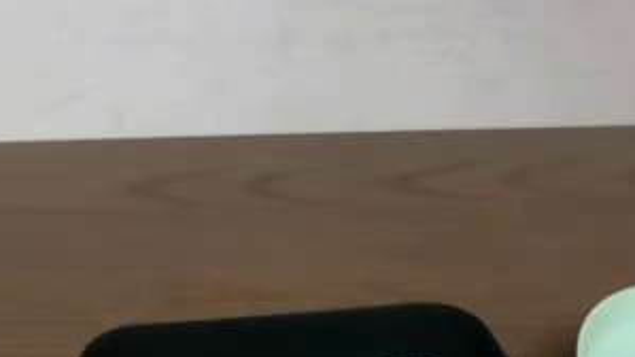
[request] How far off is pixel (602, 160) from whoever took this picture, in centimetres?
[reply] 61.1 cm.
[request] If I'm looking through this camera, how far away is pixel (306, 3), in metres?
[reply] 0.582 m.
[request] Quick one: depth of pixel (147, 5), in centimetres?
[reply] 56.0 cm.
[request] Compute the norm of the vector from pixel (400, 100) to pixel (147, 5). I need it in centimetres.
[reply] 23.4 cm.
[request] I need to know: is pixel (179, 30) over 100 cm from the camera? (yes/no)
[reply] No.
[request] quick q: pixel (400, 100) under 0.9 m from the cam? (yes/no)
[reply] Yes.
